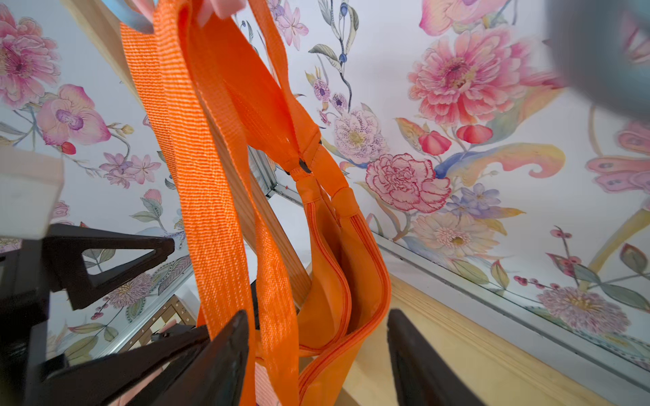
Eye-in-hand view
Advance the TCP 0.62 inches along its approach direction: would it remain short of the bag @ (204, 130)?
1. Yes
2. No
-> 1. Yes
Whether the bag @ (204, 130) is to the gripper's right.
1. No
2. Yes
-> 1. No
